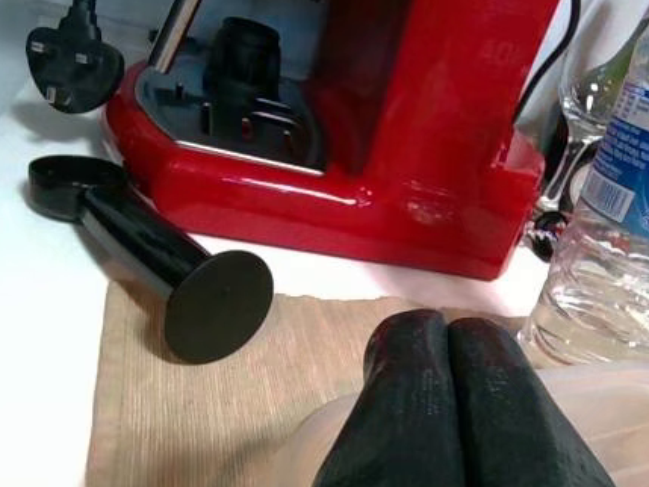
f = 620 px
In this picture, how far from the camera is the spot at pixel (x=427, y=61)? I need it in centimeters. 30.8 cm
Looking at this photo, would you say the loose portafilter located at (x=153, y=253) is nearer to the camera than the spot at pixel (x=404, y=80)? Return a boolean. True
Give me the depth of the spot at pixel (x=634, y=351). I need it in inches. 9.0 in
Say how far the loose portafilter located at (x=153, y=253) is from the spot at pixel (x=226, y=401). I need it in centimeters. 6.7 cm
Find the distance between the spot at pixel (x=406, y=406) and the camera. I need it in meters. 0.066 m
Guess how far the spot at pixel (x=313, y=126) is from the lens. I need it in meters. 0.406 m
